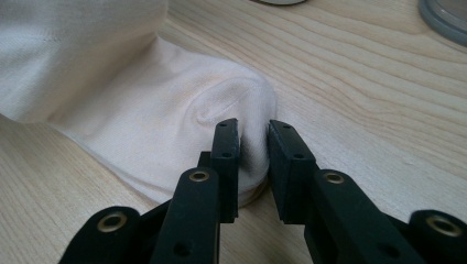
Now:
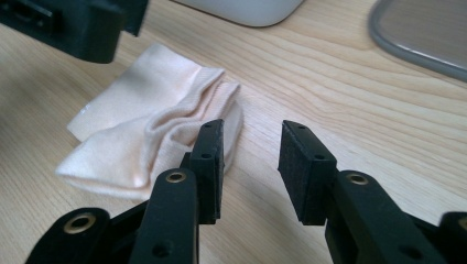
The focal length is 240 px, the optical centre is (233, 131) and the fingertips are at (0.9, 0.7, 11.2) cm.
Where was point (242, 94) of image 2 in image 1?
[267, 87]
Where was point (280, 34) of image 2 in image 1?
[309, 14]
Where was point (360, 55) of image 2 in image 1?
[411, 41]
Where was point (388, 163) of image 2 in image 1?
[455, 179]
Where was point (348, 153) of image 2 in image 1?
[403, 165]
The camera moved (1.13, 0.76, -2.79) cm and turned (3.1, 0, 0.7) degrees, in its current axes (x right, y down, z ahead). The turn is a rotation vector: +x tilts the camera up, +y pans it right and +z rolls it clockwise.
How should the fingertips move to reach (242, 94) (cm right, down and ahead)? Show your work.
Match in image 1: (267, 87)
Lens distortion: small
Without the rotation = (267, 87) rotated by (-3.1, 0, -0.7) degrees = (266, 100)
Parallax in x = 266 − 242 = 24 px
Pixels from centre = 266 − 233 = 33 px
Depth = (focal length × move right − pixels from centre × move ahead) / parallax = (240 × 1.13 − 33 × (-2.79)) / 24 = (271.2 − (-92.07)) / 24 = 363.27 / 24 = 15.1 cm
Right of the camera = (x − centre x) × depth / focal length = (242 − 233) × 15.1 / 240 = 0.6 cm
Down from the camera = (y − centre y) × depth / focal length = (94 − 131) × 15.1 / 240 = -2.3 cm
From the fingertips = (right, down, depth) − fingertips = (0.6, -2.3, 15.1) − (0.9, 0.7, 11.2) = (-0.3, -3.0, 3.9) cm
Between the fingers? no
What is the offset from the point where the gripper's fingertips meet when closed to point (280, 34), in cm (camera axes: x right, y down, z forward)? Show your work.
Match in image 1: (309, 14)
Lens distortion: small
Without the rotation = (309, 14) rotated by (-3.1, 0, -0.7) degrees = (306, 29)
Parallax in x = 306 − 280 = 26 px
Pixels from centre = 306 − 233 = 73 px
Depth = (focal length × move right − pixels from centre × move ahead) / parallax = (240 × 1.13 − 73 × (-2.79)) / 26 = (271.2 − (-203.67)) / 26 = 474.87 / 26 = 18.3 cm
Right of the camera = (x − centre x) × depth / focal length = (280 − 233) × 18.3 / 240 = 3.6 cm
Down from the camera = (y − centre y) × depth / focal length = (34 − 131) × 18.3 / 240 = -7.4 cm
From the fingertips = (right, down, depth) − fingertips = (3.6, -7.4, 18.3) − (0.9, 0.7, 11.2) = (2.7, -8.1, 7.1) cm
Between the fingers? no
